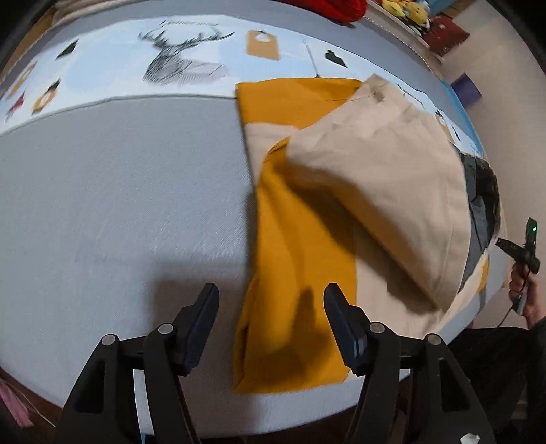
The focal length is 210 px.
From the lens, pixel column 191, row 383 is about 14.4 cm away.
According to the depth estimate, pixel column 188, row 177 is 18.3 cm from the camera.
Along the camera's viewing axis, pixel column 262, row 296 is 13.6 cm out.
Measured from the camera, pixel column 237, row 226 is 18.9 cm away.
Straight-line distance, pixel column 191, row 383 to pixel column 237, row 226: 15.3 cm.
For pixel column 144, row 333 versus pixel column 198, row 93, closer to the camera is pixel column 144, row 333.
